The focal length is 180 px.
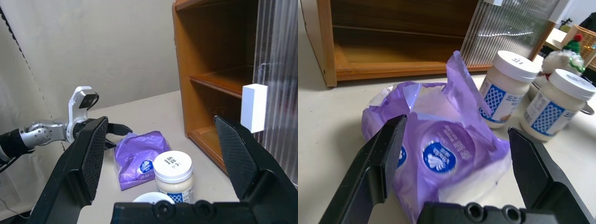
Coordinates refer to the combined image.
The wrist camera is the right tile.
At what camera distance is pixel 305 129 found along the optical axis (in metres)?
0.186

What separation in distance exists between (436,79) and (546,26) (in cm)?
29.5

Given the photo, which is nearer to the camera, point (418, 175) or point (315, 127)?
point (418, 175)

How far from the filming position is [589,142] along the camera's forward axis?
309mm

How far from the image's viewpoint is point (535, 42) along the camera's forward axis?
1.430 ft

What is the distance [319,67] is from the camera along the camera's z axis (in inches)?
10.66

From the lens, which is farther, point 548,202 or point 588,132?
point 588,132

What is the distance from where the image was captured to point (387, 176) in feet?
0.250

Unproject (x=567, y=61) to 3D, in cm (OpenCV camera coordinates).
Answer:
(21.5, -9.3, 32.4)

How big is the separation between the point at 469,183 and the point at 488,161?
2.4cm

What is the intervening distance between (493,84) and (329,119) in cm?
19.6

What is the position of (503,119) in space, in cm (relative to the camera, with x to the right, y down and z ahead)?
(7.7, 1.0, 25.1)

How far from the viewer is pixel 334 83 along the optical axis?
9.39 inches

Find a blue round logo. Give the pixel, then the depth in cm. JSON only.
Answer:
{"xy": [437, 153], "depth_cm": 14.6}

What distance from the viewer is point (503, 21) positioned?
326 mm

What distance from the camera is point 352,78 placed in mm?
250

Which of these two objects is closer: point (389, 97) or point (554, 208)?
point (554, 208)

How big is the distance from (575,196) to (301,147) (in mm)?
211
